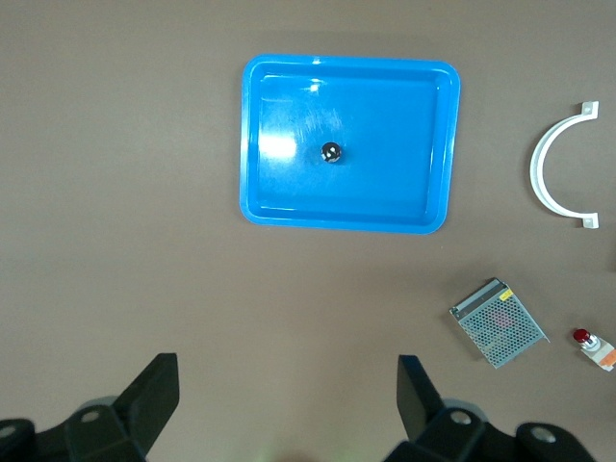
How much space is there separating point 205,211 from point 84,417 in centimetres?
55.9

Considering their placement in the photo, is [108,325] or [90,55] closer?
[90,55]

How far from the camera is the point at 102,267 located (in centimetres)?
66.7

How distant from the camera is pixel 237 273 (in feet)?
2.159

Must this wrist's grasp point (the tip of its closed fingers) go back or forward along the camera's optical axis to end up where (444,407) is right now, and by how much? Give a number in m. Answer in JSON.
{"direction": "back", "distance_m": 0.049}

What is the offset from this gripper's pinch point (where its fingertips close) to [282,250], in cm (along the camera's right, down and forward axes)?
(-3.9, -3.5, 48.3)

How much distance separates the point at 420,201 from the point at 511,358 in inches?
12.11

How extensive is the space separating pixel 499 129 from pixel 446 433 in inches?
23.98

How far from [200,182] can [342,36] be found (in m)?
0.330

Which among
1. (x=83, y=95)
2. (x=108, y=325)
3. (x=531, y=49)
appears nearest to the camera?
(x=531, y=49)

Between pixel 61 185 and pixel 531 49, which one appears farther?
pixel 61 185

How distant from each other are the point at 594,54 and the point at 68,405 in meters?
1.104

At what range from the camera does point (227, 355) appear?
68.5 cm

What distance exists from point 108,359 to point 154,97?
0.486 m

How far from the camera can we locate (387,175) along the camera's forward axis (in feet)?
2.025

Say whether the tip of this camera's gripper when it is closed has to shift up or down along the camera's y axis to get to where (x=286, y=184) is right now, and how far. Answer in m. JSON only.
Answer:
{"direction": "up", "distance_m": 0.148}

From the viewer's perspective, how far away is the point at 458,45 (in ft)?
1.903

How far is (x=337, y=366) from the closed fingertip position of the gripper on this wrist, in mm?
547

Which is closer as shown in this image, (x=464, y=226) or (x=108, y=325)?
(x=464, y=226)

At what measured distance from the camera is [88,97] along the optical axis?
61.9 cm

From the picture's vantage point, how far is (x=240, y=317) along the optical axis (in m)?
0.671

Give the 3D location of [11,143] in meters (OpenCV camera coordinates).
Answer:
(-0.517, -0.157, 0.638)

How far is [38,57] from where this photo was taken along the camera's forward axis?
0.612 m

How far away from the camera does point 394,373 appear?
676 millimetres

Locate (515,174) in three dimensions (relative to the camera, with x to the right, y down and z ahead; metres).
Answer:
(0.335, -0.099, 0.608)

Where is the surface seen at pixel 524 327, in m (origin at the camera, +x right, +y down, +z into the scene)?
(0.353, 0.153, 0.613)

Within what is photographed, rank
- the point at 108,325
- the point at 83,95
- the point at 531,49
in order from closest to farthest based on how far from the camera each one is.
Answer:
the point at 531,49, the point at 83,95, the point at 108,325
